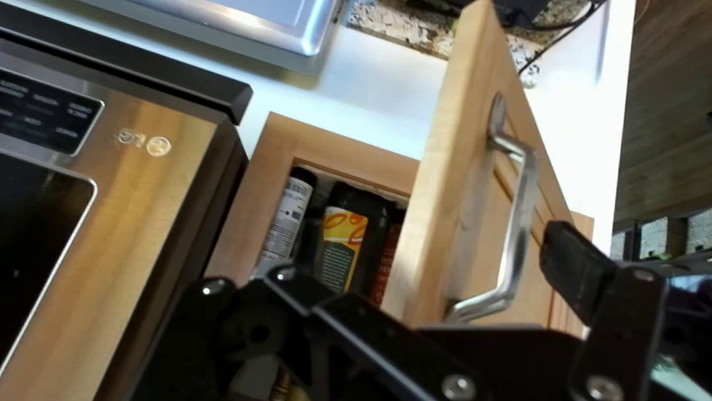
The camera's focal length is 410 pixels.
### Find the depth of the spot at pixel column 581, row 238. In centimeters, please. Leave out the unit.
13.8

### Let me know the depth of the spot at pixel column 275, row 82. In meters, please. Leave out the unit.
0.788

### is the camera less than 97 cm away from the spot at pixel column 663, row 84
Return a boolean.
False

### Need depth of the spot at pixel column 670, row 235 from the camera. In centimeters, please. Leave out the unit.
326.3

